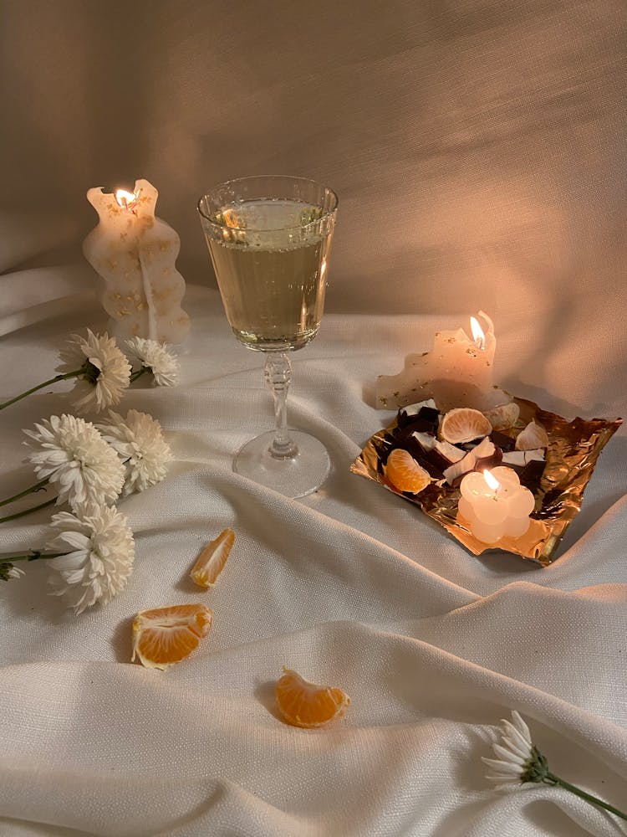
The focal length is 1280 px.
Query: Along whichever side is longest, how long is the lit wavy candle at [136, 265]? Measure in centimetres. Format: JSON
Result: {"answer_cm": 8.8}
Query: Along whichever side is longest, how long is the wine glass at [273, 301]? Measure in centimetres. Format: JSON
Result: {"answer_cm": 15.7}
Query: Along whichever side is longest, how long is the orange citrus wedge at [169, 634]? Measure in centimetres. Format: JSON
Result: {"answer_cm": 3.9}
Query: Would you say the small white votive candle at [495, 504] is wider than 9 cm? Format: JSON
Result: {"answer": false}
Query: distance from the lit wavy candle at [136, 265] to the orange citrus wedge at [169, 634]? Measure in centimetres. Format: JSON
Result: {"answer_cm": 25.2}
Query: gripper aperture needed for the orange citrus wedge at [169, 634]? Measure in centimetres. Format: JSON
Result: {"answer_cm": 2.5}
